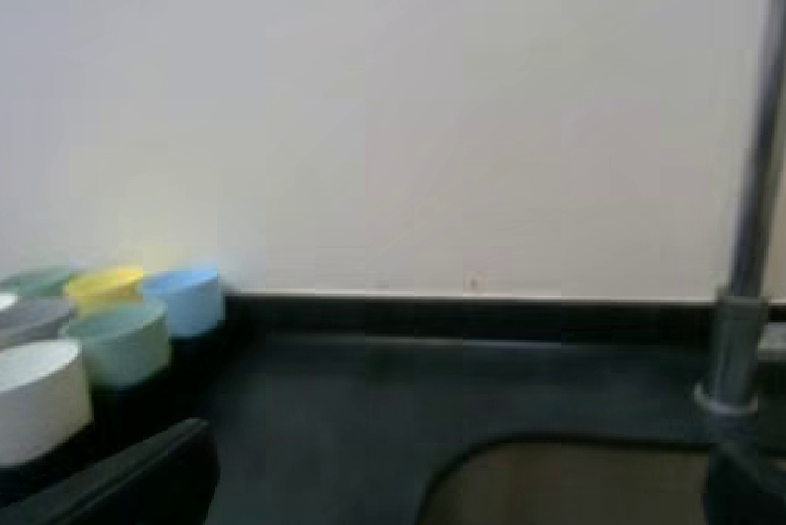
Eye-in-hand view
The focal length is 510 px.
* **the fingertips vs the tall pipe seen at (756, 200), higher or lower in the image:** lower
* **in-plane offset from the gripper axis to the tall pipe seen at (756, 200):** right 0.207 m, then down 0.043 m
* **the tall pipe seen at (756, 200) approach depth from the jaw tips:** 0.279 m
